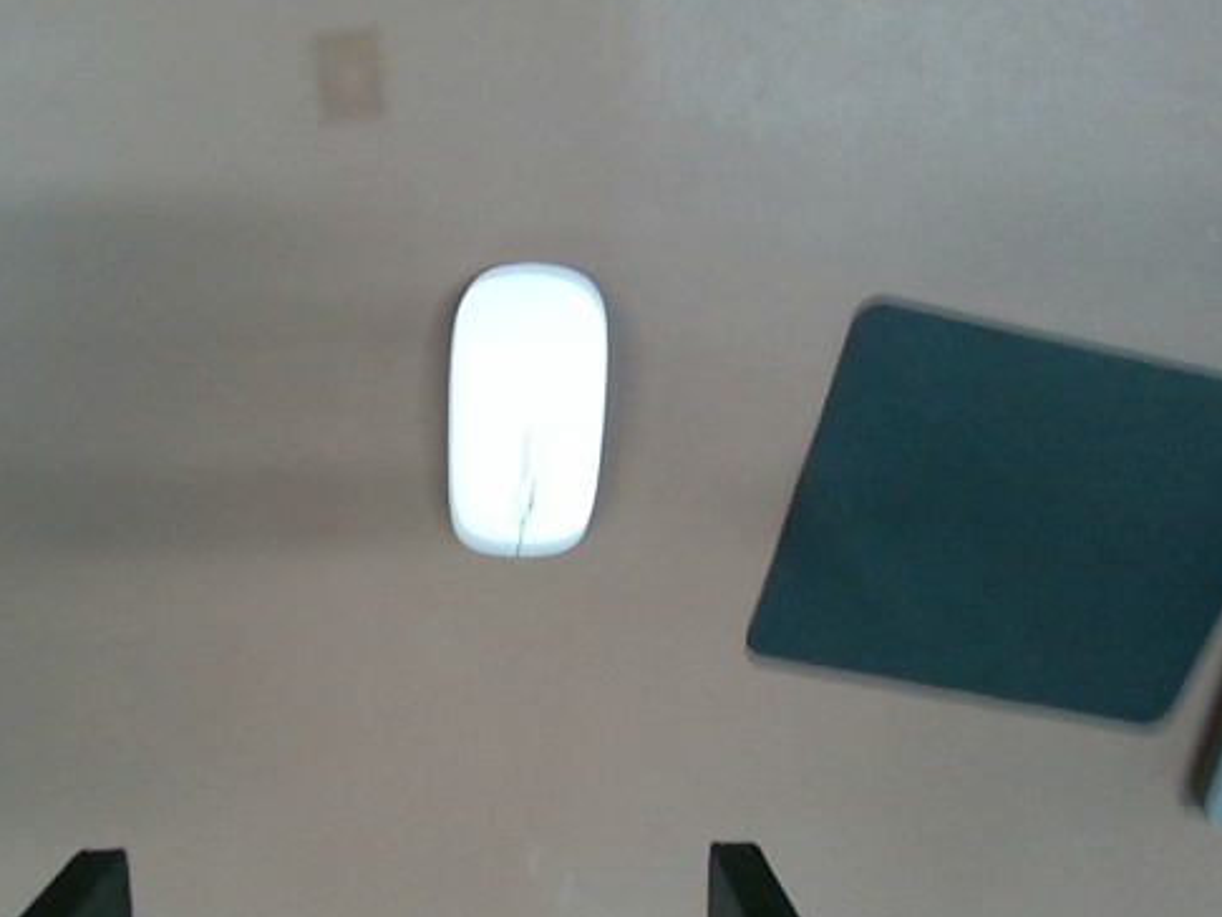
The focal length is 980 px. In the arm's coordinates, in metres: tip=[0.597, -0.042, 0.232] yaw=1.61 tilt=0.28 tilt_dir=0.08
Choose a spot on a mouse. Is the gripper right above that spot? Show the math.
Mouse: pixel (530, 409)
Spot straight below the gripper: (450, 442)
Gap right in the image ≈ 0.032 m
Gap up in the image ≈ 0.013 m
Image right, in the arm's axes = (cos(yaw), sin(yaw)) = (cos(1.61), sin(1.61)) = (-0.039, 0.999)
Image up, in the arm's axes = (-sin(yaw), cos(yaw)) = (-0.999, -0.039)
Move = gap right × image right + gap up × image up = 0.032 × (-0.039, 0.999) + 0.013 × (-0.999, -0.039) = (-0.014, 0.031) m
Target = tip + move = (0.597, -0.042) + (-0.014, 0.031) = (0.583, -0.011) m
Distance to move = √((-0.014)² + 0.031²) = 0.034 m
Lined up (within 0.02 m)? 0.034 ≥ 0.02, so no
